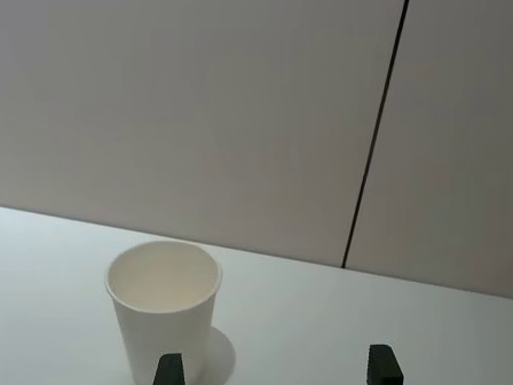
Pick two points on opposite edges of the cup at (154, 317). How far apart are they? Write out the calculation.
True size ≈ 6.8 cm
Opposite edges: (117, 317), (211, 317)
Size in the image = 211 − 117 = 94 px
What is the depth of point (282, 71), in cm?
44.3
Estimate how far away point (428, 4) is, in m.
0.391
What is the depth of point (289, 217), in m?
0.529
